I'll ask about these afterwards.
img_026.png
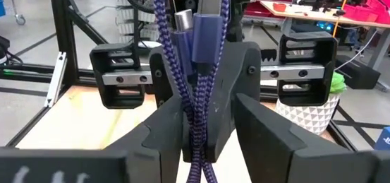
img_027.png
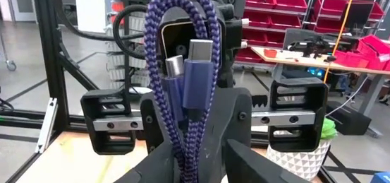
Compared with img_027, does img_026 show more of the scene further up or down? down
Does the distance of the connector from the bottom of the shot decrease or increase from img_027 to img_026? increase
